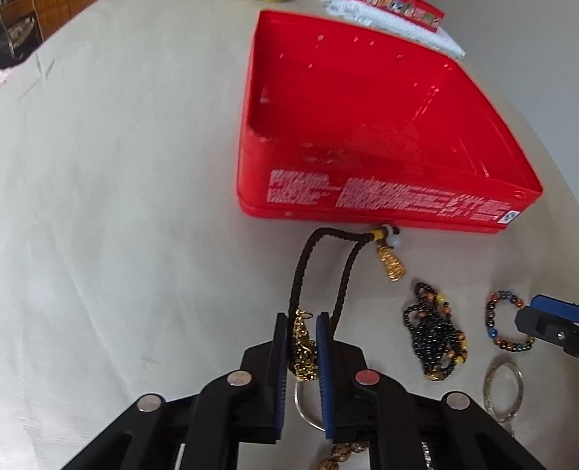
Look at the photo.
<question>Give me the range from the camera to the surface at (472, 82). Report lengths in centimetres. Round it.</question>
<answer>26 centimetres.</answer>
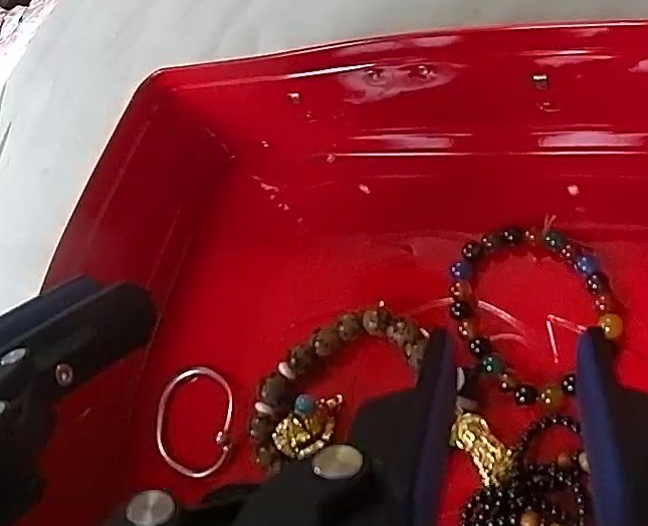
<question>Give me the range from the camera to the surface at (214, 346). Report lengths in centimetres. Round it.</question>
<answer>27 centimetres.</answer>
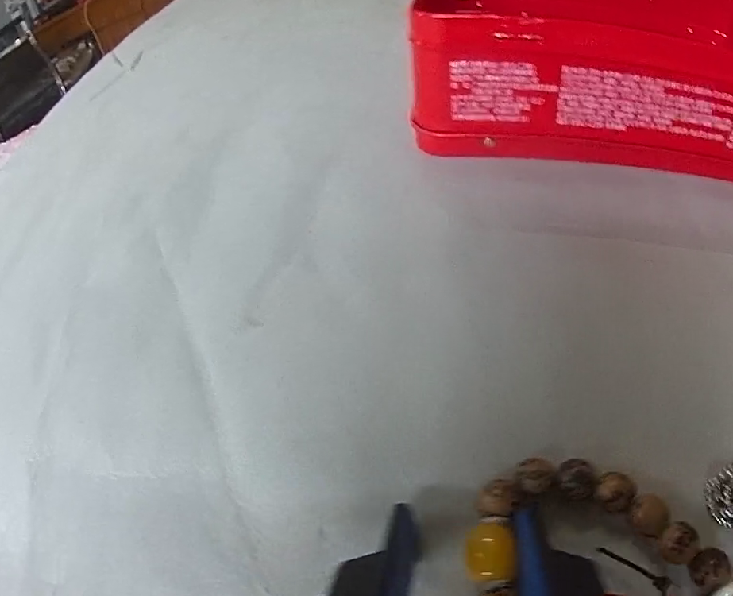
<question>Give me the range from the camera to the surface at (460, 275). Report lengths in centimetres. Round it.</question>
<answer>16 centimetres.</answer>
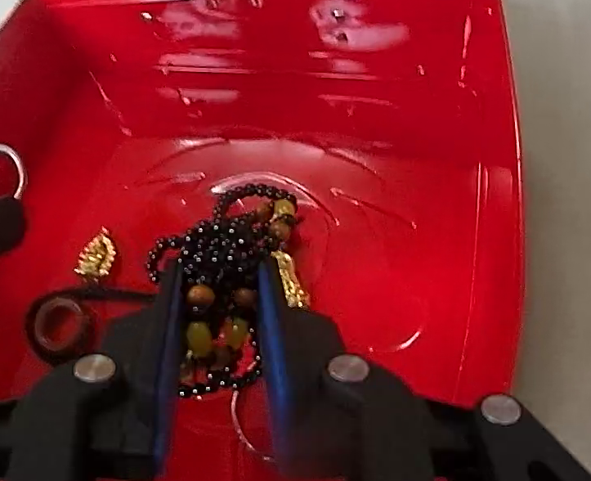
<question>Give me the range from the camera to the surface at (338, 300). Report lengths in centimetres. Round it.</question>
<answer>20 centimetres.</answer>
